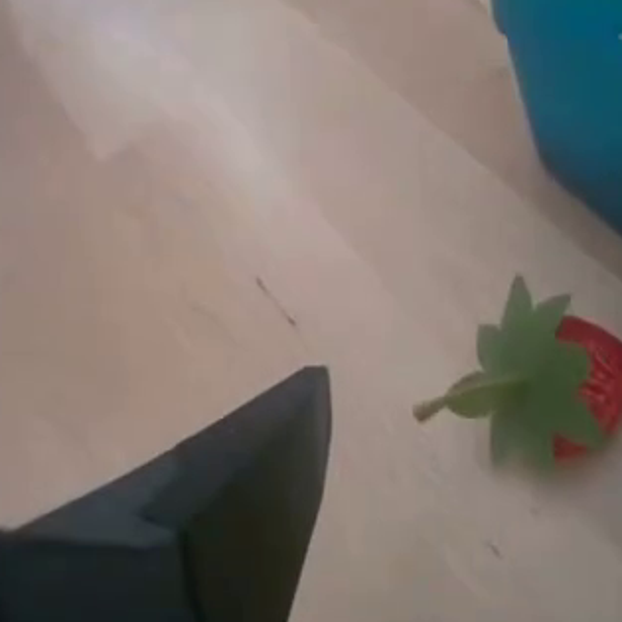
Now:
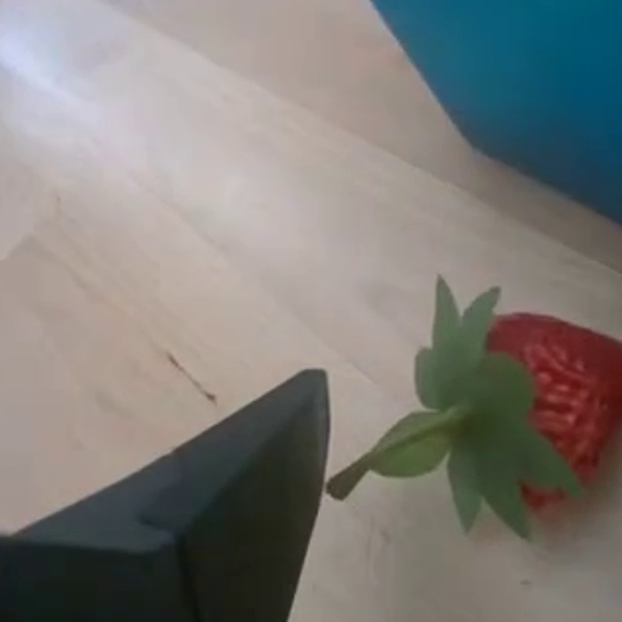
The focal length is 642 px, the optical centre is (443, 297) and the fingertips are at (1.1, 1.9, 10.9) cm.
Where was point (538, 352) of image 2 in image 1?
[590, 346]
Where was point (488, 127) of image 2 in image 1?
[568, 163]
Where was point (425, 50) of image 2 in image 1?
[544, 94]
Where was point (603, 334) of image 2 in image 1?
out of view
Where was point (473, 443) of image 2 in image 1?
[519, 402]
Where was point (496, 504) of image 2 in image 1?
[527, 449]
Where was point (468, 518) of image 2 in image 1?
[499, 456]
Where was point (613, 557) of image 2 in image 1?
[607, 503]
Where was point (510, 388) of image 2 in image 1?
[569, 367]
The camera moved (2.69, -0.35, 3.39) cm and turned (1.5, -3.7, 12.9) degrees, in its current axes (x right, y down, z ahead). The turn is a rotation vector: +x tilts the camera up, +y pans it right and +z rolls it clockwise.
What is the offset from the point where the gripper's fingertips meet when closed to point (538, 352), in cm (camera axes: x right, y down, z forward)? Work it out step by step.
Same point in image 1: (590, 346)
Lens distortion: small
Without the rotation = (590, 346) rotated by (-1.5, 3.7, -12.9) degrees = (644, 324)
Disparity in x = 644 − 538 = 106 px
Pixels from centre = 644 − 443 = 201 px
Depth = (focal length × move right − pixels from centre × move ahead) / disparity = (642 × 2.69 − 201 × 3.39) / 106 = (1726.98 − 681.39) / 106 = 1045.59 / 106 = 9.9 cm
Right of the camera = (x − centre x) × depth / focal length = (538 − 443) × 9.9 / 642 = 1.5 cm
Down from the camera = (y − centre y) × depth / focal length = (352 − 297) × 9.9 / 642 = 0.8 cm
Offset = (right, down, depth) − fingertips = (1.5, 0.8, 9.9) − (1.1, 1.9, 10.9) = (0.4, -1.1, -1.0) cm
Between the fingers? maybe
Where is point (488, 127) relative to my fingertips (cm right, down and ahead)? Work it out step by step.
Same point in image 1: (568, 163)
Lens distortion: small
Without the rotation = (568, 163) rotated by (-1.5, 3.7, -12.9) degrees = (579, 149)
Disparity in x = 579 − 488 = 91 px
Pixels from centre = 579 − 443 = 136 px
Depth = (focal length × move right − pixels from centre × move ahead) / disparity = (642 × 2.69 − 136 × 3.39) / 91 = (1726.98 − 461.04) / 91 = 1265.94 / 91 = 13.9 cm
Right of the camera = (x − centre x) × depth / focal length = (488 − 443) × 13.9 / 642 = 1.0 cm
Down from the camera = (y − centre y) × depth / focal length = (127 − 297) × 13.9 / 642 = -3.7 cm
Offset = (right, down, depth) − fingertips = (1.0, -3.7, 13.9) − (1.1, 1.9, 10.9) = (-0.1, -5.6, 3.0) cm
Between the fingers? no
